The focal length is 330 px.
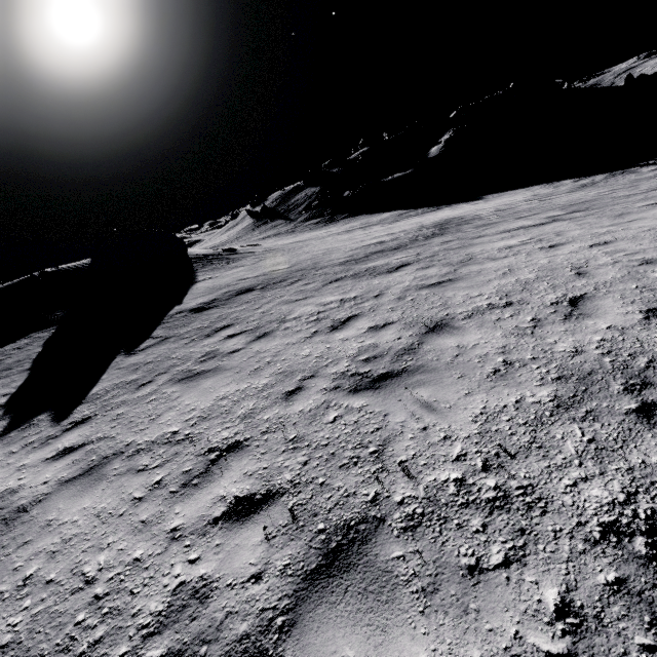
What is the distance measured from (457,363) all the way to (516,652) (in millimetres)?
3179

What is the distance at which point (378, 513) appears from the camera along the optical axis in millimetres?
2867

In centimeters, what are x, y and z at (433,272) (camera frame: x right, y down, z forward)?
(292, -155, 910)

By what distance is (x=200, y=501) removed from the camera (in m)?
3.58

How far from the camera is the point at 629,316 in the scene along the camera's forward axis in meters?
4.53

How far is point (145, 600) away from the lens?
108 inches

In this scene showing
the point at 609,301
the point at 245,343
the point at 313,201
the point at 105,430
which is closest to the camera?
the point at 609,301

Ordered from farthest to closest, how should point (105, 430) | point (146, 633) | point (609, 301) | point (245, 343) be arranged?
point (245, 343)
point (105, 430)
point (609, 301)
point (146, 633)

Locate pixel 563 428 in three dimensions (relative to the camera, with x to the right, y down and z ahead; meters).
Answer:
(2.25, 0.96, 3.15)

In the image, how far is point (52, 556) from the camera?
3.45 metres

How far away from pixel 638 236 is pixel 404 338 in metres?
6.46

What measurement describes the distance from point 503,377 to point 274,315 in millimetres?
6428

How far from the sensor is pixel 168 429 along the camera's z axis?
17.0 feet

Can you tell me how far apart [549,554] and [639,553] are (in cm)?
51

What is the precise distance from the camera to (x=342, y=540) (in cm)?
273

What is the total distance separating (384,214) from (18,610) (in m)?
46.4

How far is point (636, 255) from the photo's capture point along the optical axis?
21.2ft

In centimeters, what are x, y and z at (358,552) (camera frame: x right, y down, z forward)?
(24, 178, 261)

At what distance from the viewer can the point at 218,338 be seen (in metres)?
8.82

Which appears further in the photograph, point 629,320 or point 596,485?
point 629,320

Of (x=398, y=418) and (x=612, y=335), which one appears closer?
(x=398, y=418)

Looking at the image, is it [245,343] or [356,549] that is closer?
[356,549]

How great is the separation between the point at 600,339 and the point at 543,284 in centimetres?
231
